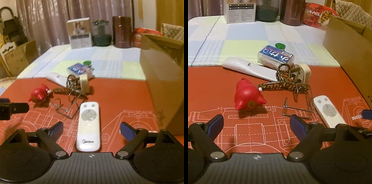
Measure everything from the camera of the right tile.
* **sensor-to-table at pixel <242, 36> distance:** 43.9 cm
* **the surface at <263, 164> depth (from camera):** 5.6 cm
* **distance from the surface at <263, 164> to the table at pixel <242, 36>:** 46.5 cm
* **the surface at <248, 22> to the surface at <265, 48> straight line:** 29.8 cm
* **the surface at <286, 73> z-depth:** 28.5 cm
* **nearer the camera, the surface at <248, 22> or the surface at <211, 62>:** the surface at <211, 62>
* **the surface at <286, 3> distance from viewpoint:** 52.8 cm
